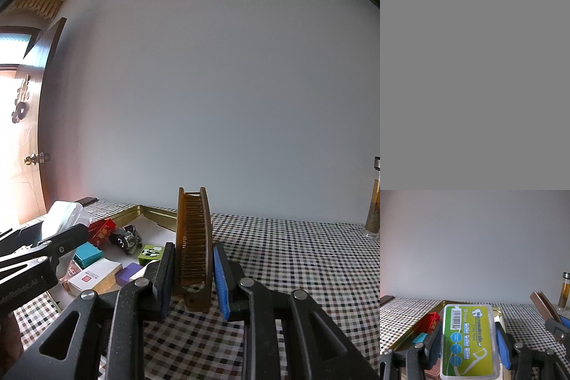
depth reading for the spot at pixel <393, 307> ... 348 mm
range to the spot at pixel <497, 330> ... 91 mm
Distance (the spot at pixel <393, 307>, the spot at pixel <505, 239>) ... 578 mm
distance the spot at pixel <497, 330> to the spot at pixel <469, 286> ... 420 mm
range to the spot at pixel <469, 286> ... 507 mm
